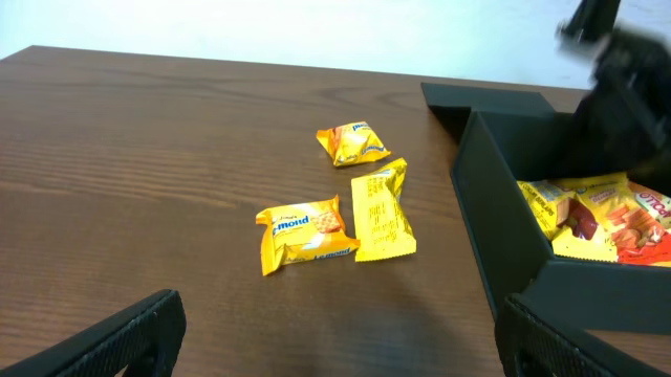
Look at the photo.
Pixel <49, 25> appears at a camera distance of 58 cm.
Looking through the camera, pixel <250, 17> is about 56 cm away.
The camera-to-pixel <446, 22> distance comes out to 55 cm.
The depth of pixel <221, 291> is 26 cm.
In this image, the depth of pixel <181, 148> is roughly 40 cm.
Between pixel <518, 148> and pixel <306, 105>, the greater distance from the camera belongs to pixel <306, 105>.
